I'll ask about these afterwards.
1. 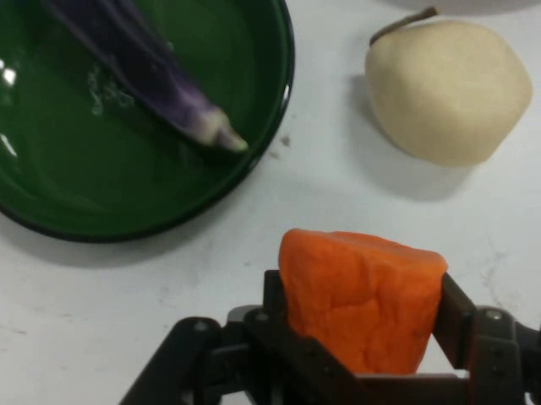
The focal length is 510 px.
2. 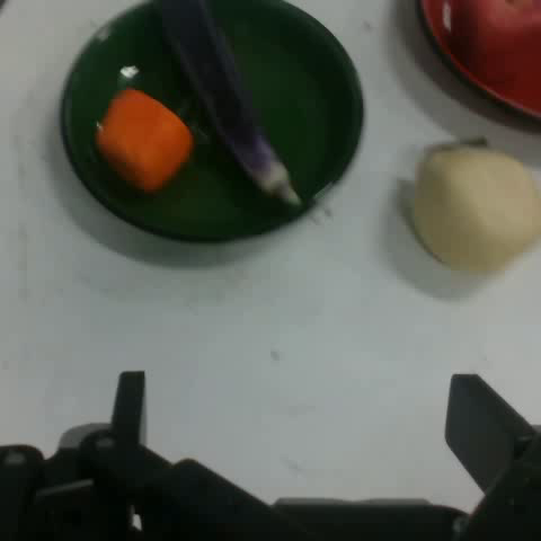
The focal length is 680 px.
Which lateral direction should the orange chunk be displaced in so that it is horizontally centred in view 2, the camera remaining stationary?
Right.

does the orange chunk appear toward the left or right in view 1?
Right.

